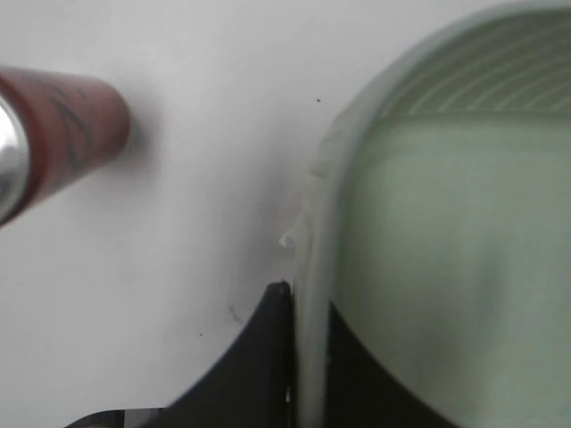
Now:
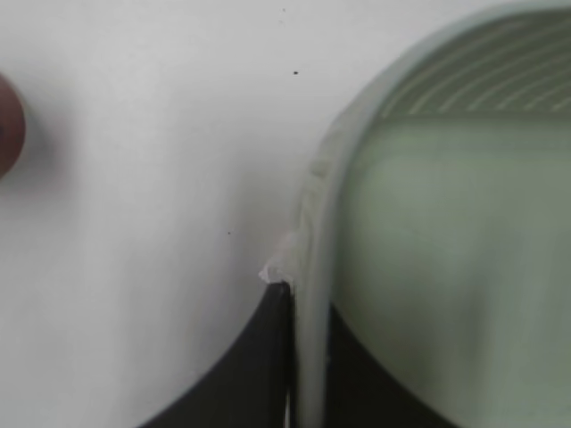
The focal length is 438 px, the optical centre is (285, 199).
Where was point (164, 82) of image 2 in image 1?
[207, 103]
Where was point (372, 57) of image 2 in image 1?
[352, 89]
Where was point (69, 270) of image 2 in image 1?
[139, 227]
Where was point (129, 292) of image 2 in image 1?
[178, 244]
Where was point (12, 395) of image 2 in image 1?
[98, 308]
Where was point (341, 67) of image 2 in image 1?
[329, 95]
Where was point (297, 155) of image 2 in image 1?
[296, 156]
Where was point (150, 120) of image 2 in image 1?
[196, 129]
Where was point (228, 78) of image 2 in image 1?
[250, 101]
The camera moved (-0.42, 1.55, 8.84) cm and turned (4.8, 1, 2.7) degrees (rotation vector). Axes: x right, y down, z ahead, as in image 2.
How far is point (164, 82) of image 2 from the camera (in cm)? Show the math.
Same point in image 1: (207, 103)
Lens distortion: small
Corrected for the turn = (207, 103) rotated by (-4.8, -1, -2.7) degrees = (197, 144)
Disparity in y = 144 − 82 = 62 px
Pixels from centre = 144 − 199 = -55 px
Depth = (focal length × move down − pixels from centre × move ahead) ÷ disparity = (438 × 1.55 − (-55) × 8.84) ÷ 62 = (678.9 − (-486.2)) ÷ 62 = 1165.1 ÷ 62 = 18.8 cm
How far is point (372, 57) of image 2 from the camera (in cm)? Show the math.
Same point in image 1: (352, 89)
Lens distortion: small
Corrected for the turn = (352, 89) rotated by (-4.8, -1, -2.7) degrees = (339, 125)
Disparity in y = 125 − 57 = 68 px
Pixels from centre = 125 − 199 = -74 px
Depth = (focal length × move down − pixels from centre × move ahead) ÷ disparity = (438 × 1.55 − (-74) × 8.84) ÷ 68 = (678.9 − (-654.16)) ÷ 68 = 1333.06 ÷ 68 = 19.6 cm
